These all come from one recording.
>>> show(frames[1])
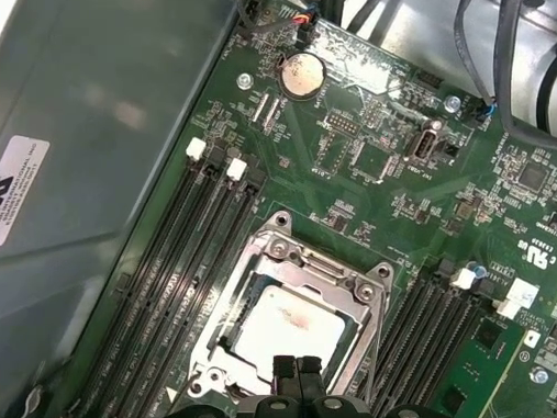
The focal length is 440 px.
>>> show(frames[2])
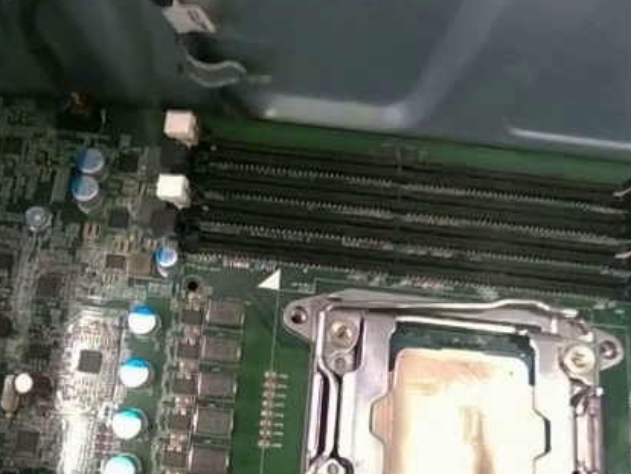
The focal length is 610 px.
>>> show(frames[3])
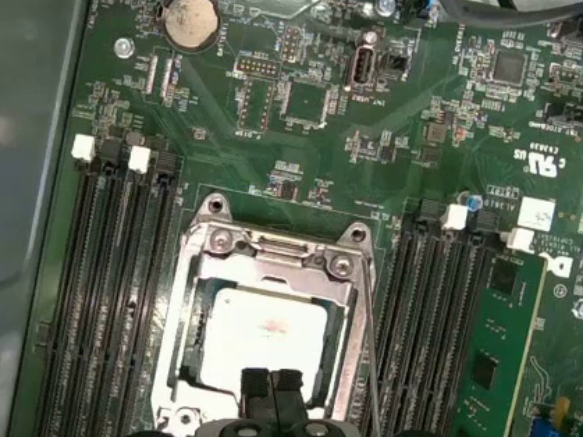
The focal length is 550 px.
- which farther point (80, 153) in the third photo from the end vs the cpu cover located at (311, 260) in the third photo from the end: cpu cover located at (311, 260) in the third photo from the end
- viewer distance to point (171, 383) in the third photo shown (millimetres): 215
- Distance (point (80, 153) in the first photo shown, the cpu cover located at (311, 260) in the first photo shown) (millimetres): 116
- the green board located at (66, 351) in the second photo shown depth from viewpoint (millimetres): 166
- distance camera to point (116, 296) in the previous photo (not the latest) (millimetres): 173
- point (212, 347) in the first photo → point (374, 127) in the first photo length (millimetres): 132
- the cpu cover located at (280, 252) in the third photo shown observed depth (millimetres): 209
